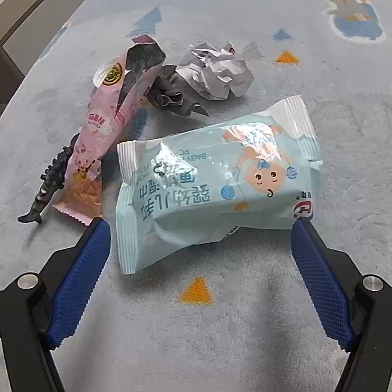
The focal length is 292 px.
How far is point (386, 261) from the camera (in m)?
0.120
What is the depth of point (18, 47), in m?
0.586
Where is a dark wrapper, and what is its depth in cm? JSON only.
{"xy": [171, 99], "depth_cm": 18.3}
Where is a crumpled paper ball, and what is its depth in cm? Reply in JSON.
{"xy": [218, 70], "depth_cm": 17.9}
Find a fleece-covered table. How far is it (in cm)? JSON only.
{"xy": [389, 116], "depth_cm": 16.3}
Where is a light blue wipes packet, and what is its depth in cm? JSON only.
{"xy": [218, 182], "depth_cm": 12.5}
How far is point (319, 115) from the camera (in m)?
0.175
